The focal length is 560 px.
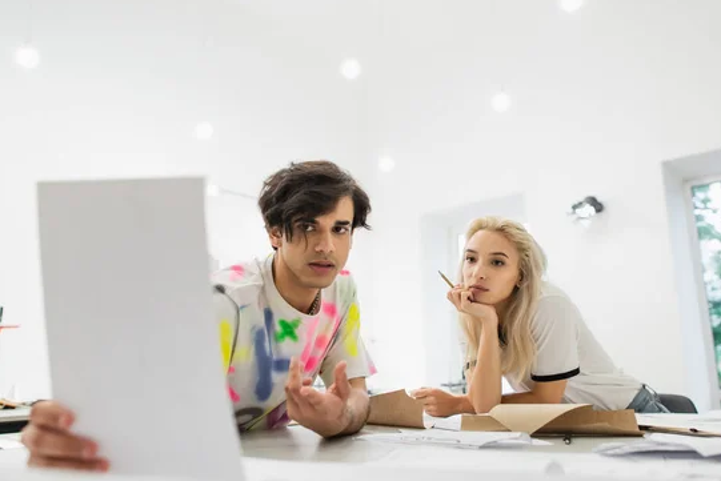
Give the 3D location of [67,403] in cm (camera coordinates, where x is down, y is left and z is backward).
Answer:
(13, 23, -44)

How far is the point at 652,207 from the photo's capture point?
355cm

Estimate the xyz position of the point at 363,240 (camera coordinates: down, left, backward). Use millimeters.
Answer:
(0, -26, -5434)

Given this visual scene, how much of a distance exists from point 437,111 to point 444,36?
66 cm

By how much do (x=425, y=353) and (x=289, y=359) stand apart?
153 inches

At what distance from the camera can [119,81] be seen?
3850 mm

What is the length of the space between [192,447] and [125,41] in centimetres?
417

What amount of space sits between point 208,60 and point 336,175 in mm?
3754

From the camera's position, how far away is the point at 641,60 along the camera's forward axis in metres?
3.73

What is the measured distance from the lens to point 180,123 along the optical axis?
4154mm

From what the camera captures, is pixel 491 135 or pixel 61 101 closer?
pixel 61 101

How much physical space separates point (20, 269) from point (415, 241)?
3050 millimetres

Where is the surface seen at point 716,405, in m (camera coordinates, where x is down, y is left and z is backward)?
(1.03, -2.22, -3.51)

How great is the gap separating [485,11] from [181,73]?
2502 millimetres

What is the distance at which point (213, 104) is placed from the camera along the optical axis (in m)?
4.46

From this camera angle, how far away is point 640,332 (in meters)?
3.52

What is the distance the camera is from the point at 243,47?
486 cm

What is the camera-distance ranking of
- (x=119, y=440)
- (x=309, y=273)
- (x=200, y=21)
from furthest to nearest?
(x=200, y=21), (x=309, y=273), (x=119, y=440)

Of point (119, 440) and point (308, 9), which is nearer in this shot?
point (119, 440)

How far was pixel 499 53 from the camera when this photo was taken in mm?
4623

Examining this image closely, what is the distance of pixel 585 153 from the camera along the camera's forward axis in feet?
12.9

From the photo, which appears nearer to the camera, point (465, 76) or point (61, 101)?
point (61, 101)

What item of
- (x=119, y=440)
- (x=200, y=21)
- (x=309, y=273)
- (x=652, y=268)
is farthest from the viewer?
(x=200, y=21)
